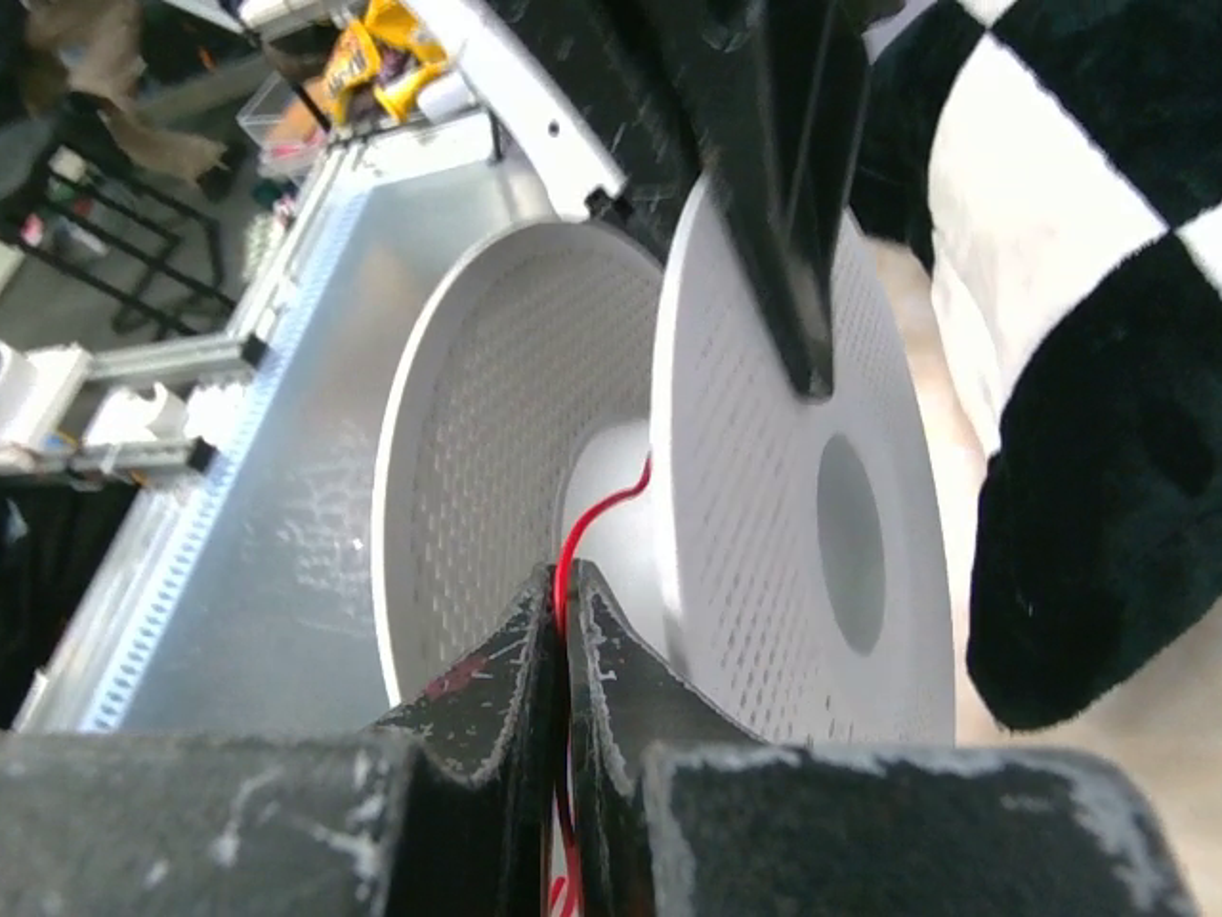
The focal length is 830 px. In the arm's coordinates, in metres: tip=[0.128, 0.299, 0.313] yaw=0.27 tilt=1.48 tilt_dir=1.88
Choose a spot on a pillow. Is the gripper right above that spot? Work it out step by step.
Pillow: at (1129, 161)
Spot straight below the gripper: (834, 851)
Error right in the picture ≈ 0.171 m
Error up in the picture ≈ 0.197 m
Picture right, in the arm's axes = (cos(yaw), sin(yaw)) = (cos(0.27), sin(0.27)) = (0.964, 0.267)
Picture up, in the arm's axes = (-sin(yaw), cos(yaw)) = (-0.267, 0.964)
Move = error right × picture right + error up × picture up = 0.171 × (0.964, 0.267) + 0.197 × (-0.267, 0.964) = (0.112, 0.236) m
New position = tip + move = (0.128, 0.299) + (0.112, 0.236) = (0.240, 0.535) m
Length of the move = √(0.112² + 0.236²) = 0.261 m
Lined up (within 0.02 m)? 0.261 ≥ 0.02, so no
